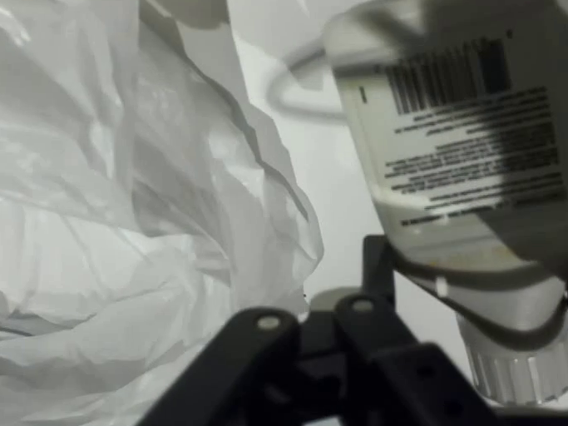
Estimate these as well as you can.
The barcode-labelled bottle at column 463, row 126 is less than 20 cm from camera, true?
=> Yes.
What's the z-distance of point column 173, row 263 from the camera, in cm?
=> 32.5 cm from the camera.
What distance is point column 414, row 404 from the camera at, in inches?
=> It's 3.4 in away.
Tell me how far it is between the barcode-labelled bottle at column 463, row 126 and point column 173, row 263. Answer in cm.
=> Straight line: 21.2 cm.
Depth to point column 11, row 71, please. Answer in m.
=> I'd say 0.254 m.
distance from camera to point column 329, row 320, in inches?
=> 5.0 in.
